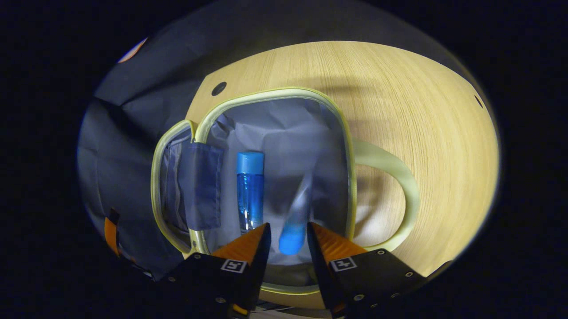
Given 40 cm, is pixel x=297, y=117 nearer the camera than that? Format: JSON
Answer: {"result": true}
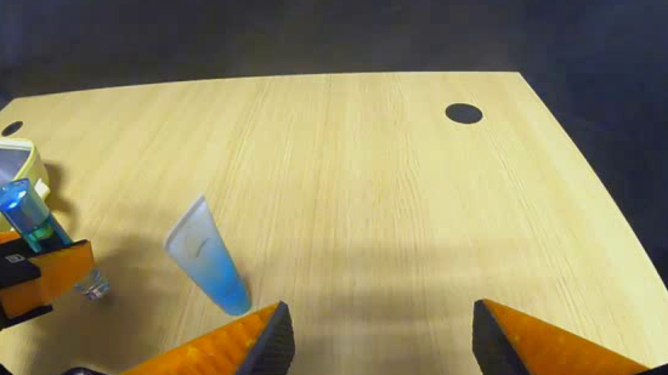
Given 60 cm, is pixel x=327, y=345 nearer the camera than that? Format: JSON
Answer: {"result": true}
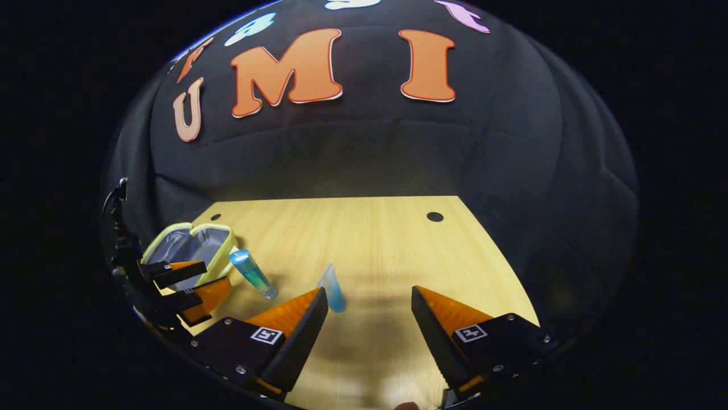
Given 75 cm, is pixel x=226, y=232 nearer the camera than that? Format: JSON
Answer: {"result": true}
